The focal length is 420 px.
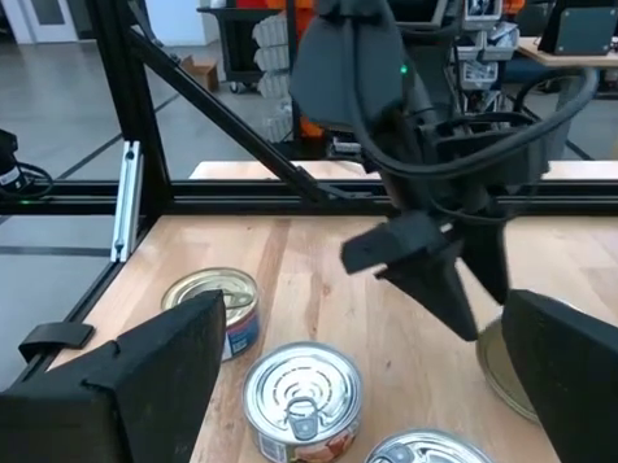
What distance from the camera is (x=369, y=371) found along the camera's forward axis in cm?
34.9

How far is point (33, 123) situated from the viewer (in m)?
3.291

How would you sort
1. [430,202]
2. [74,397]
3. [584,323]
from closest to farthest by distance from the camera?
[74,397]
[584,323]
[430,202]

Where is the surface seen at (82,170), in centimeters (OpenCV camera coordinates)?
(-137.9, -37.1, 258.2)

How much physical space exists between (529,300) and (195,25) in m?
4.951

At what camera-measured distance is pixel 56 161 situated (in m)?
2.681

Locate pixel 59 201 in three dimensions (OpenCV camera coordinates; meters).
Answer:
(-0.366, -0.044, 0.622)

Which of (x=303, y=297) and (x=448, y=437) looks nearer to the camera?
(x=448, y=437)

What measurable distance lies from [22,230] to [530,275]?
7.866 ft

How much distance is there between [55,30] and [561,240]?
19.344ft

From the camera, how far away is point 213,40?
4.448 m

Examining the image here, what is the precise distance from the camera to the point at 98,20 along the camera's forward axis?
1.495 feet

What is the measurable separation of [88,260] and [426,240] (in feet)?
6.437

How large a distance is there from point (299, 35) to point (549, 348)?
2470 mm

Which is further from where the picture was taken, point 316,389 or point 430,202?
point 316,389

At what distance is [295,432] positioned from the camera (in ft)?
0.884

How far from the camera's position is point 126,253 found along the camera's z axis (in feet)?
1.649

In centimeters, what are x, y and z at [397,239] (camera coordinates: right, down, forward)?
(4.9, 0.4, 23.1)

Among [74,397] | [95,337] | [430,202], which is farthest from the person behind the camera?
[95,337]

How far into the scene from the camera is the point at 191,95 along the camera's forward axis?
508mm

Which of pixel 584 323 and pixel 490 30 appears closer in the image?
pixel 584 323

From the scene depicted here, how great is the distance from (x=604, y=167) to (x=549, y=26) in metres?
1.567

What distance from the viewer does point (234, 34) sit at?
3.209m
